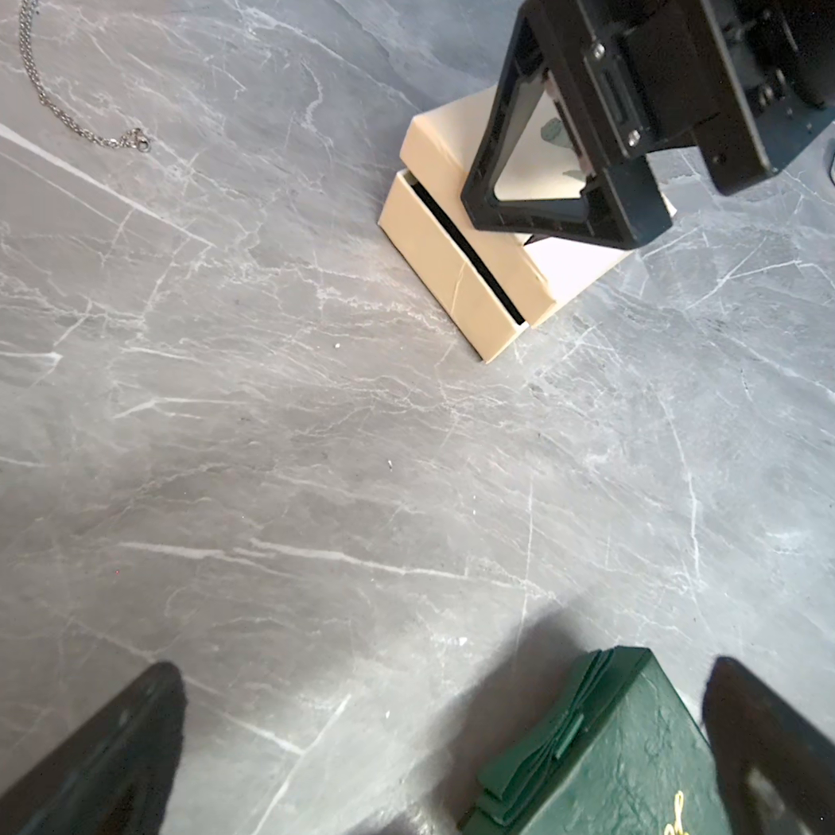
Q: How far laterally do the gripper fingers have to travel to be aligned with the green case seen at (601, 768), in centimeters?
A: Right by 5.0 centimetres.
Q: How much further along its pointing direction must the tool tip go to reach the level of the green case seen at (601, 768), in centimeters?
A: About 4.0 centimetres.
